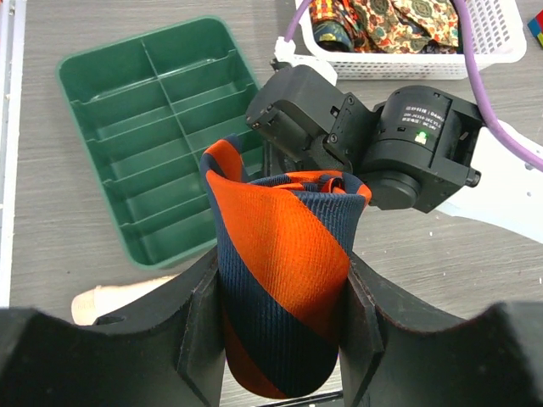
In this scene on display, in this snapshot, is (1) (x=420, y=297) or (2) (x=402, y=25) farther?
(2) (x=402, y=25)

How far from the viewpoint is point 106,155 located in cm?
51.8

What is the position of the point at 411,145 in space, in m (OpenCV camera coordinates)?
(0.094, -0.039, 0.240)

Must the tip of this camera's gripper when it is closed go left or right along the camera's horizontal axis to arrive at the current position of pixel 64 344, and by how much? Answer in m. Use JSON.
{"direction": "left", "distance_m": 0.028}

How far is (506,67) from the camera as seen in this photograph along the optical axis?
65.5 cm

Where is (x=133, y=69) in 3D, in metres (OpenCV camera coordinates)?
(-0.202, -0.198, 0.546)

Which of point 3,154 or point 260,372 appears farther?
point 3,154

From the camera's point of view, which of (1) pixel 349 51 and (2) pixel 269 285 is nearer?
(2) pixel 269 285

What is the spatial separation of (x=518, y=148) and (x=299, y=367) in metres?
0.216

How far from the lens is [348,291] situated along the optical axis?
10.6 centimetres

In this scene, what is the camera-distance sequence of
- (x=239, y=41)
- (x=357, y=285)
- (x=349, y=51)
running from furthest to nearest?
(x=239, y=41) → (x=349, y=51) → (x=357, y=285)

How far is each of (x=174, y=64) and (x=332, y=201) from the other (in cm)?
54.2

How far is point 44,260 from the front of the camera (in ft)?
1.610

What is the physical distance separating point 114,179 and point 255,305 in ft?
1.512

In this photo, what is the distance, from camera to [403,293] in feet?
0.293

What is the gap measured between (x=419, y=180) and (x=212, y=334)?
0.186 m

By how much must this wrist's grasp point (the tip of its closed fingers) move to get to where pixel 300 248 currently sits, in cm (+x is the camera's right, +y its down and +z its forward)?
(0.5, -0.6, -4.8)

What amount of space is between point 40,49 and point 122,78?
14.8 cm

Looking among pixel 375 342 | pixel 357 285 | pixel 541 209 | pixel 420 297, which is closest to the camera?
pixel 375 342

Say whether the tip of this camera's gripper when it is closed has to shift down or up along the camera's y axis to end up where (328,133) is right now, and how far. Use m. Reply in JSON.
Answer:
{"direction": "up", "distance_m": 0.070}

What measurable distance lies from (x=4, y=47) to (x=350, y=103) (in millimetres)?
579

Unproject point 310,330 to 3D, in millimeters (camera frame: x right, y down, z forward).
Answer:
(12, 38, 110)

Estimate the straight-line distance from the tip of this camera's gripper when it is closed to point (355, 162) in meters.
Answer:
0.154

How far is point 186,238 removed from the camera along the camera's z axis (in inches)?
20.23

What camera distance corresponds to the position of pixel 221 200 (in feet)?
0.352

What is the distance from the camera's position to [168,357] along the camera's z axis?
0.070 metres

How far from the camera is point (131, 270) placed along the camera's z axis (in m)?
0.496
